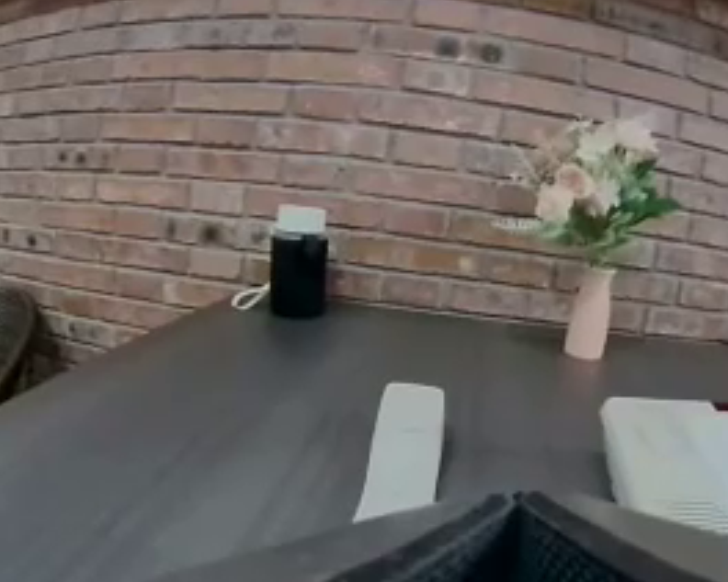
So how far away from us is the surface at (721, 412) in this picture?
roughly 21.6 cm
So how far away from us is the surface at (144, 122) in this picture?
roughly 77.9 cm
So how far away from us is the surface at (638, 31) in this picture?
roughly 52.3 cm
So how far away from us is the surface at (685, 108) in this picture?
roughly 52.7 cm
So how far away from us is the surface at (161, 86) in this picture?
roughly 75.8 cm
